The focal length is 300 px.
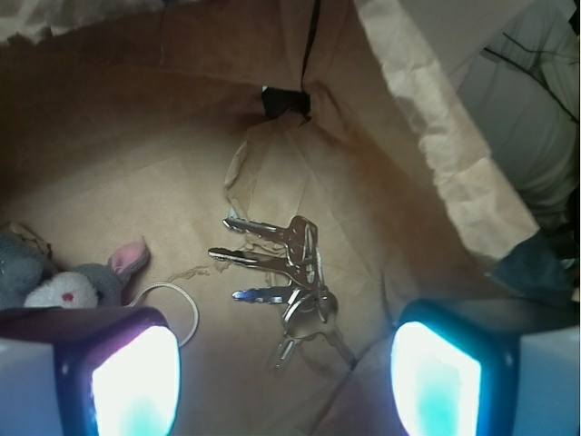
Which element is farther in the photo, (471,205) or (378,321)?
(378,321)

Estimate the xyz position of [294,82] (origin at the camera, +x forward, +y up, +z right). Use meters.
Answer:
(0.122, 0.058, 0.008)

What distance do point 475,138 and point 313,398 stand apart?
0.146m

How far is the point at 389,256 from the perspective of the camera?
6.91 inches

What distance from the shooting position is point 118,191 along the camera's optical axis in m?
0.156

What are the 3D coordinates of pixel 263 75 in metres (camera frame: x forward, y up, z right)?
(0.120, 0.059, -0.005)

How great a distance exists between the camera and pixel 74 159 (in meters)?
0.148

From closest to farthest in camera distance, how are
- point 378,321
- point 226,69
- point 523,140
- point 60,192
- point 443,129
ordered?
point 443,129 < point 226,69 < point 60,192 < point 378,321 < point 523,140

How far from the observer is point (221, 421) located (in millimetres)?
145

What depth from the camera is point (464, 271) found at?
13.3 centimetres

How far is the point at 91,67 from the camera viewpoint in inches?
4.80

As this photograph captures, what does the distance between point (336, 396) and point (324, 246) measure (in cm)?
8.4

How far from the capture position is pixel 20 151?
132 mm

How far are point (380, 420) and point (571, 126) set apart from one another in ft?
1.403

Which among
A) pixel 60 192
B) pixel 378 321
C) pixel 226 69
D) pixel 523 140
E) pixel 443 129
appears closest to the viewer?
pixel 443 129

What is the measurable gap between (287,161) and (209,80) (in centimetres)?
6.3

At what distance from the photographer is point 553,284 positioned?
74 millimetres

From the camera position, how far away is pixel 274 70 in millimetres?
116

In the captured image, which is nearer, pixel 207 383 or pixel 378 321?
pixel 207 383

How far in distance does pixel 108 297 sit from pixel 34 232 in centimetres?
6.2

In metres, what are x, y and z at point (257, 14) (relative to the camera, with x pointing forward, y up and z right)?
(0.085, 0.061, -0.006)

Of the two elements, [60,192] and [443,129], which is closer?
[443,129]

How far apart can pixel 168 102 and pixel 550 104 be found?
1.447 feet
